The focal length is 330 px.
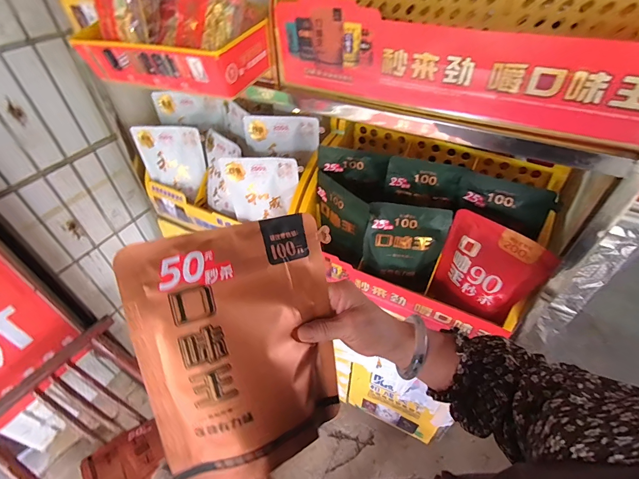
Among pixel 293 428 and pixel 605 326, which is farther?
pixel 605 326

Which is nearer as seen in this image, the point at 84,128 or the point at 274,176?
the point at 274,176

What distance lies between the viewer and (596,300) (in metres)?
1.33

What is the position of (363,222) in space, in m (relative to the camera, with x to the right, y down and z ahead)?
(0.085, -0.034, 0.646)

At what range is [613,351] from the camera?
1.18 meters

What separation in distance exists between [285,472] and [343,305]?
99.6cm

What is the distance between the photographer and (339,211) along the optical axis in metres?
0.68

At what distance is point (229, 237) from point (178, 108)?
0.70 m

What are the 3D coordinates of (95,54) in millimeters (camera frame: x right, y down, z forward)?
(-340, -281, 502)

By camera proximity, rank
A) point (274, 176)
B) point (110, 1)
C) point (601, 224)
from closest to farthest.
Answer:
point (601, 224)
point (110, 1)
point (274, 176)

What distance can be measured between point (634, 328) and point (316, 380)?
1.43 metres

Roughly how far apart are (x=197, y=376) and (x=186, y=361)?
16mm

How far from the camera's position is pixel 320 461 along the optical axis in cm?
107.1

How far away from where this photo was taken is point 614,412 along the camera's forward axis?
0.21m

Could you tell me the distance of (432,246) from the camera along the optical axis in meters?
0.65

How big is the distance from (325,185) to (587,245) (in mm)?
449

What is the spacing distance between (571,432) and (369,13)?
45.4 cm

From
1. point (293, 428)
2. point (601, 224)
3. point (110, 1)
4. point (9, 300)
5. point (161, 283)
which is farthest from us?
point (9, 300)

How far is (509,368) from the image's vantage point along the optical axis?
0.32 metres

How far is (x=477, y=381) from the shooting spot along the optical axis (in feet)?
1.09

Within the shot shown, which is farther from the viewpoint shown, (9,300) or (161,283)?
(9,300)

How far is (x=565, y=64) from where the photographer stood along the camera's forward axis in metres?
0.35

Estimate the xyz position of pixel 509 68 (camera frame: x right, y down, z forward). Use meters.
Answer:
(0.215, -0.193, 0.373)
